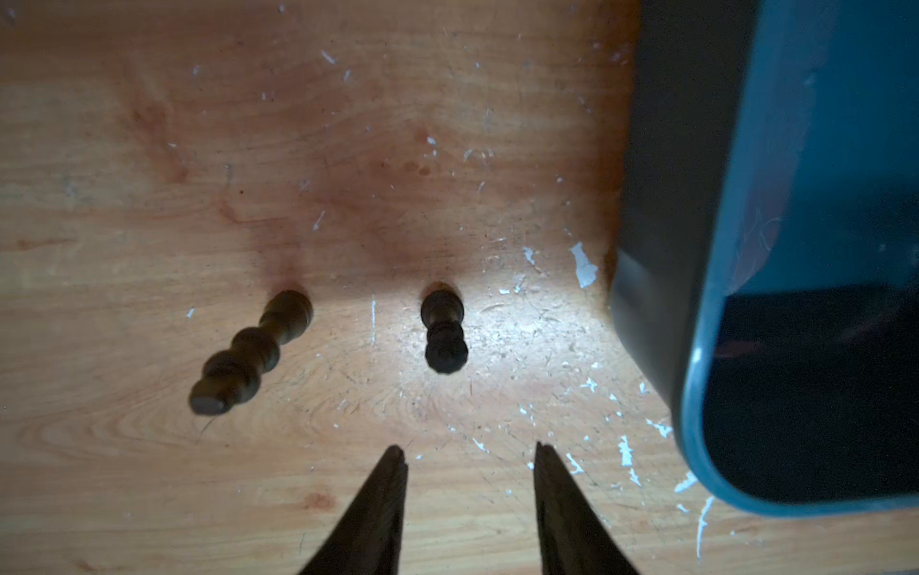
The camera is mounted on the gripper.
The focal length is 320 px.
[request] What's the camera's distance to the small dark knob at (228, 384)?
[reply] 88 millimetres
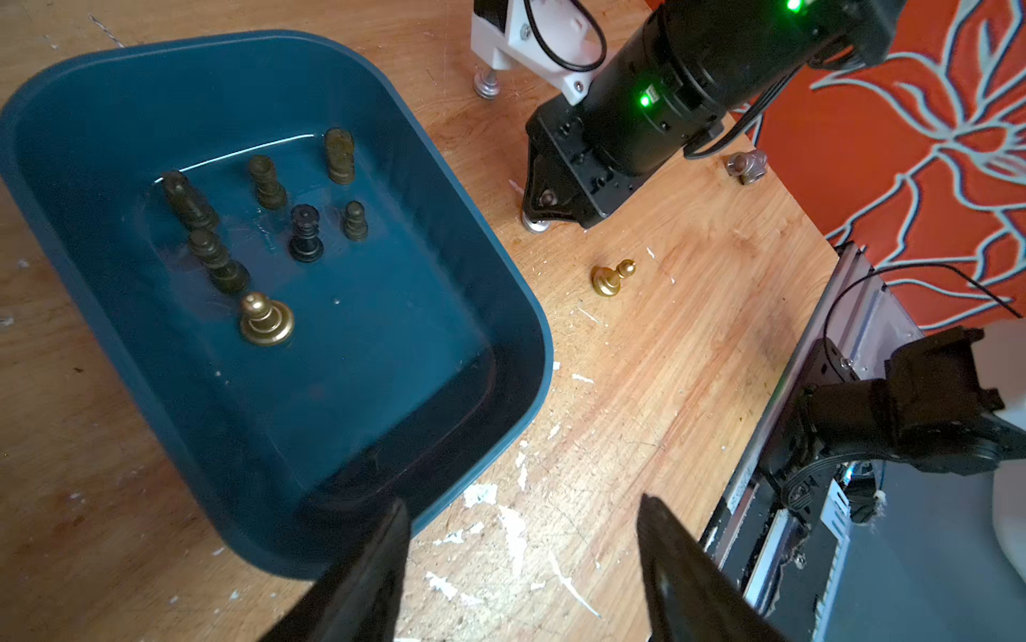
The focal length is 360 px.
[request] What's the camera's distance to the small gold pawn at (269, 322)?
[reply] 193 millimetres
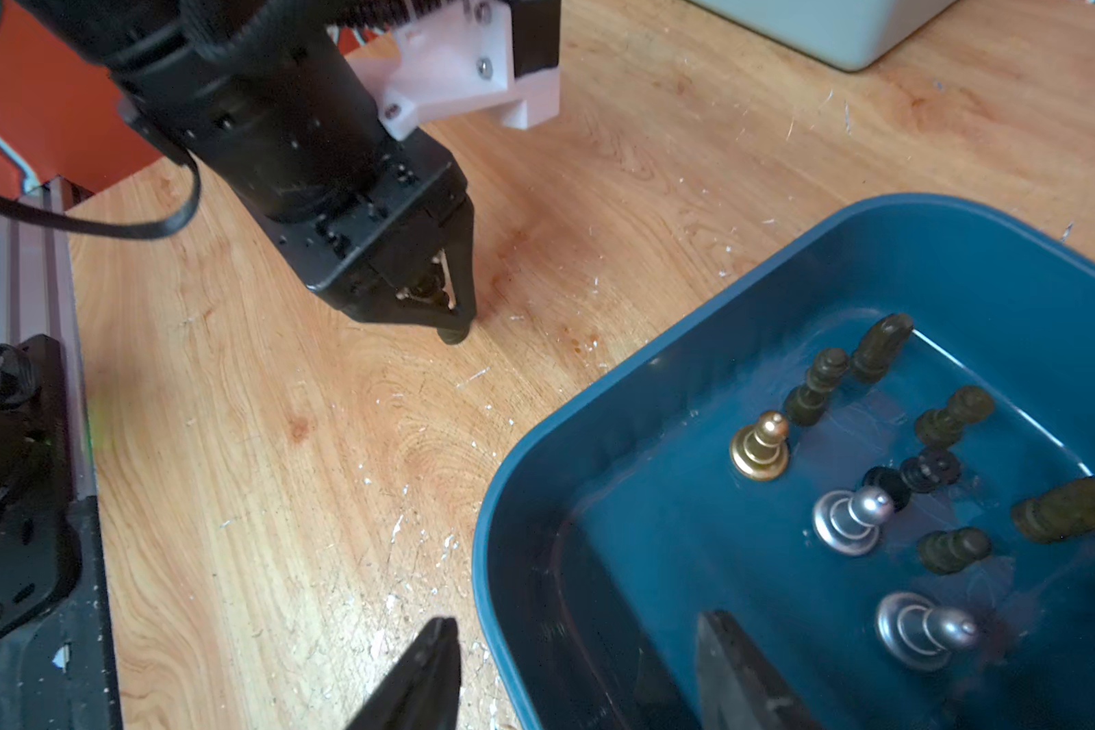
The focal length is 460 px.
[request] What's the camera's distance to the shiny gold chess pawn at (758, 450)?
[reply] 208 millimetres
